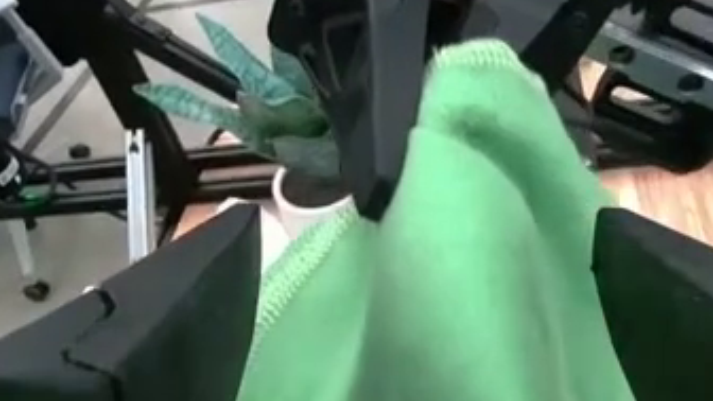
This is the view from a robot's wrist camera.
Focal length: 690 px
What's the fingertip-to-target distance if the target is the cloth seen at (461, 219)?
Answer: 6 mm
